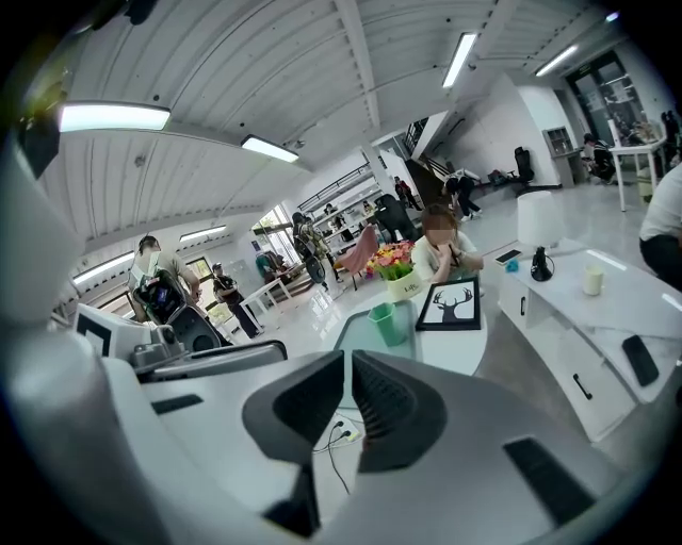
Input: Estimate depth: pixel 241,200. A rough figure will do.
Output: About 318 centimeters.
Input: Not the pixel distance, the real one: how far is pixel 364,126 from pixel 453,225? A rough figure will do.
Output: About 340 centimeters.
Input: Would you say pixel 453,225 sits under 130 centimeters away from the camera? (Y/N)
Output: Y.
